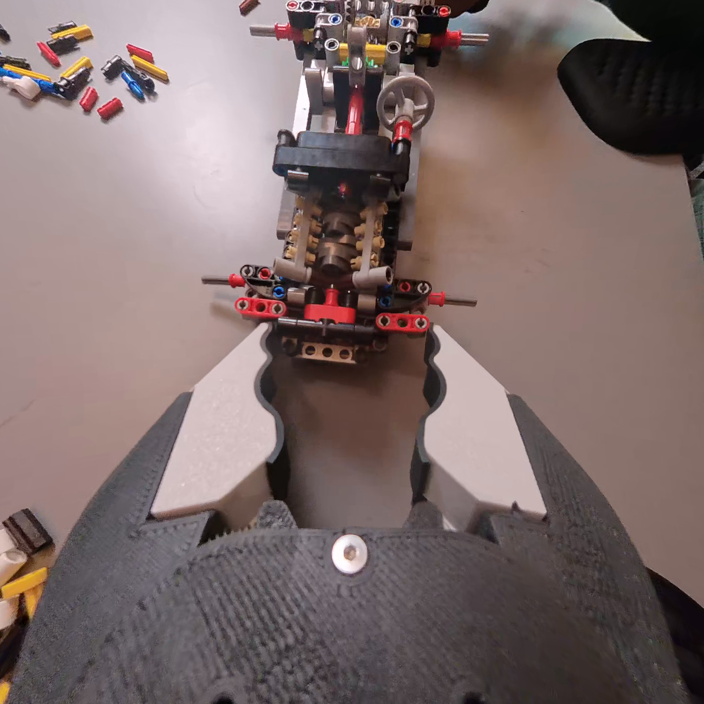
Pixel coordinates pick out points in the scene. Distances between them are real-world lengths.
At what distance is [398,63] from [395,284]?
0.106 meters

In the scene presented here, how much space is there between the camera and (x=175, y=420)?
0.080 m

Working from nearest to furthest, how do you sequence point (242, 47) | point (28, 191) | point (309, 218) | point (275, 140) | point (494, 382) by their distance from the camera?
point (494, 382), point (309, 218), point (28, 191), point (275, 140), point (242, 47)

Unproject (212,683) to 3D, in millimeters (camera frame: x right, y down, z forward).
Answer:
(-18, 42, 38)

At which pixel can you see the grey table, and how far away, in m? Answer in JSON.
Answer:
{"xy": [133, 213], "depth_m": 0.163}

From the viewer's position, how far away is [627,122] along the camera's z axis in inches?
9.94

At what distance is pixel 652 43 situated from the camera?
294 mm

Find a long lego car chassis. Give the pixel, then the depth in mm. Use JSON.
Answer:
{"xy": [339, 236], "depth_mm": 128}

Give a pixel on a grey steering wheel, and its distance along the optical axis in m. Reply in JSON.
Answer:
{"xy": [406, 101], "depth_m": 0.128}

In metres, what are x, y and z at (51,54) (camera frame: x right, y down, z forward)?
(-0.182, -0.181, 0.179)

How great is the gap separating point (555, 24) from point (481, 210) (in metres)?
0.293

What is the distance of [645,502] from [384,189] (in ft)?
0.711

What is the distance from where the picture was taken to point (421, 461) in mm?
72

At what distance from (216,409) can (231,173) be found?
0.164m

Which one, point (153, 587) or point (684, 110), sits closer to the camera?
point (153, 587)

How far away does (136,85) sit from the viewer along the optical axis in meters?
0.183

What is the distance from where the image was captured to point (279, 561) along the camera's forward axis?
0.161 feet

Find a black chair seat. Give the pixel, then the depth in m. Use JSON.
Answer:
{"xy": [628, 95], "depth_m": 0.259}

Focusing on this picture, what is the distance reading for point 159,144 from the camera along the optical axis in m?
0.179

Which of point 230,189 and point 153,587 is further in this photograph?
point 230,189

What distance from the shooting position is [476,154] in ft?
0.751
